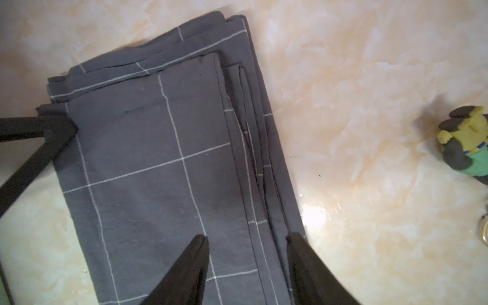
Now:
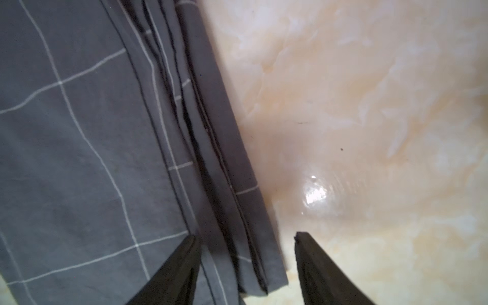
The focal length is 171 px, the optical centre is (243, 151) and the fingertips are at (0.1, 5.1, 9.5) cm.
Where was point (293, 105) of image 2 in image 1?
[286, 145]
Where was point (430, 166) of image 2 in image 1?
[381, 188]
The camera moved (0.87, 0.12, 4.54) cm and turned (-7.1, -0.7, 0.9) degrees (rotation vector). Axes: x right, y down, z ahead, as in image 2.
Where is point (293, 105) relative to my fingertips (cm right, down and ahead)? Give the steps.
Same point in image 1: (286, 145)
Lens distortion: small, but non-square pixels can throw off triangulation
Estimated depth ≈ 10.1 cm
Right of the camera ≈ 3.0 cm
Down from the camera ≈ -2.5 cm
From the fingertips = (right, down, depth) - fingertips = (3.0, -2.5, 10.1) - (0.1, 5.1, 9.5) = (2.9, -7.6, 0.6) cm
Between the fingers? no
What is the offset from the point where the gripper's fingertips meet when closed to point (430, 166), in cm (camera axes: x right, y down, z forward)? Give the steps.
Same point in image 1: (381, 188)
Lens distortion: small
With the camera's turn undone = (381, 188) rotated by (7.1, 0.7, -0.9) degrees = (382, 164)
Disparity in x = 382 - 430 = -48 px
Pixels from centre = 382 - 243 = 139 px
Depth = (focal length · move right - pixels from centre · move ahead) / disparity = (171 · 0.87 - 139 · 4.54) / (-48) = (148.77 - 631.06) / (-48) = -482.29 / (-48) = 10.0 cm
Right of the camera = (x - centre x) · depth / focal length = (430 - 243) · 10.0 / 171 = 10.9 cm
Down from the camera = (y - centre y) · depth / focal length = (166 - 151) · 10.0 / 171 = 0.9 cm
From the fingertips = (right, down, depth) - fingertips = (10.9, 0.9, 10.0) - (0.1, 5.1, 9.5) = (10.8, -4.2, 0.5) cm
Between the fingers? no
